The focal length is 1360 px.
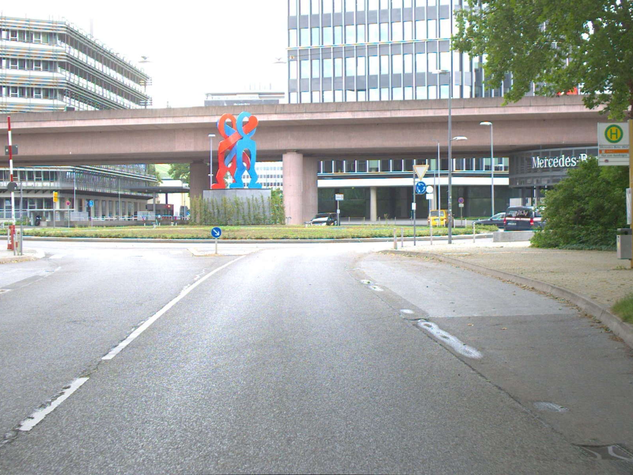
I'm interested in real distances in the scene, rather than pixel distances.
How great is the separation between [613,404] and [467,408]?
1.24 meters

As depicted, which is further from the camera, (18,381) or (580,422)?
(18,381)

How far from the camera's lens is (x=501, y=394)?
39.5 feet

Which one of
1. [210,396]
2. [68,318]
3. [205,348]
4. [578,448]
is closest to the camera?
[578,448]

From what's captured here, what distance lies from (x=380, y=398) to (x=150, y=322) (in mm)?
8085

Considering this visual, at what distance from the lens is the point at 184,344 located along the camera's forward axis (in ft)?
52.5

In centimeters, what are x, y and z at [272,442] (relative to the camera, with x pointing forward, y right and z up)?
(920, -30, -138)

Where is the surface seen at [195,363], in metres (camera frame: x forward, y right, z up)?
(14.02, -1.25, -1.29)

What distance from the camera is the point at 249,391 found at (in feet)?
39.0

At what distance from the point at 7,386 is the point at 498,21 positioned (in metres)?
45.0

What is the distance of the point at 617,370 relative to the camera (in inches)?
543

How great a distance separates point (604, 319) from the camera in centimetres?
2003

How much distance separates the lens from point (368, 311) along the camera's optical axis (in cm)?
2249

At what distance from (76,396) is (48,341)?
17.9 ft

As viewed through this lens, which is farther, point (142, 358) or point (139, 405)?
point (142, 358)

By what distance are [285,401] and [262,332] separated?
6.66 meters

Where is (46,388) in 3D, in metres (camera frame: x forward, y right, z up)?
(11.86, -2.37, -1.31)

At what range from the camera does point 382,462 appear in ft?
28.1

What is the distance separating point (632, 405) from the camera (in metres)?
11.3

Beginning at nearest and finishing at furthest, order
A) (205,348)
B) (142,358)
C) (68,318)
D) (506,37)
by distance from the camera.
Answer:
(142,358) < (205,348) < (68,318) < (506,37)

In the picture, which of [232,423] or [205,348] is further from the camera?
[205,348]

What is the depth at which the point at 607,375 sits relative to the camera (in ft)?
44.2

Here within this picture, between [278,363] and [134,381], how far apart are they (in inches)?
89.2
